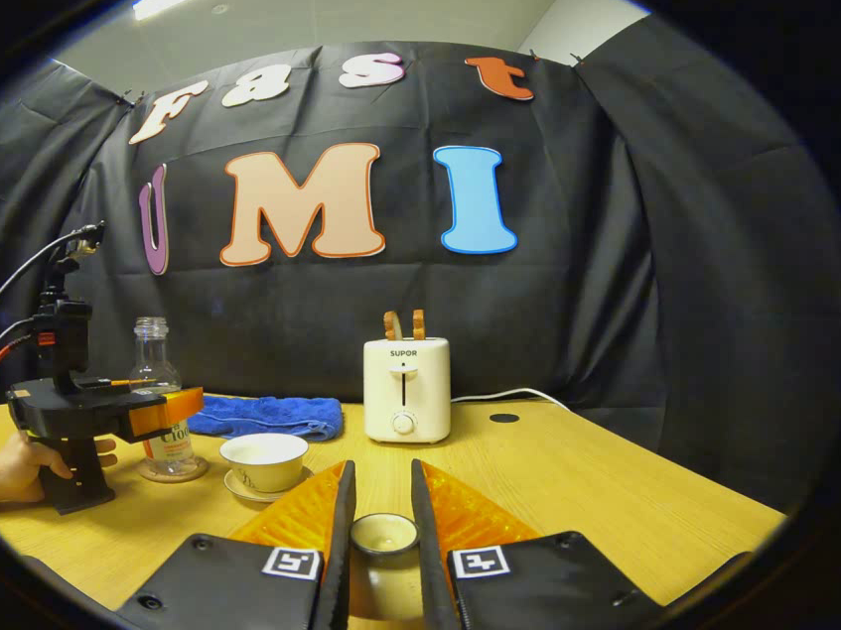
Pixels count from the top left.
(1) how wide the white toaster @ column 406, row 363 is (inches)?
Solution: Approx. 4.9in.
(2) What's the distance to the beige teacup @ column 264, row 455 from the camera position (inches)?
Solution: Approx. 11.1in.
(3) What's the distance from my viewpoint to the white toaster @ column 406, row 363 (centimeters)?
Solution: Approx. 43.1cm.
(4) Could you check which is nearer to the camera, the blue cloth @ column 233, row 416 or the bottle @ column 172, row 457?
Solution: The bottle.
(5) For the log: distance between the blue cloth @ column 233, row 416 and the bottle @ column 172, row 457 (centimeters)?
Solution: Approx. 22.5cm.
